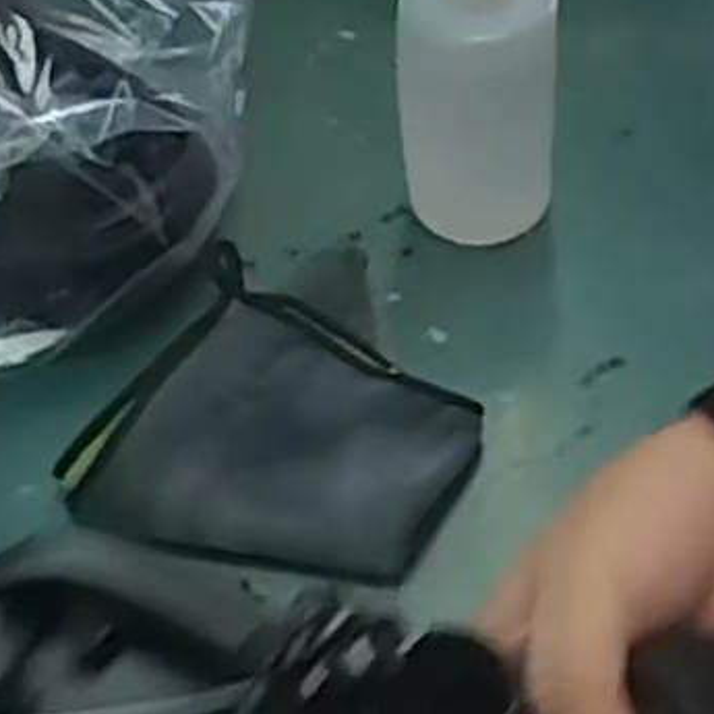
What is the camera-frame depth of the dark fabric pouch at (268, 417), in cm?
60.7
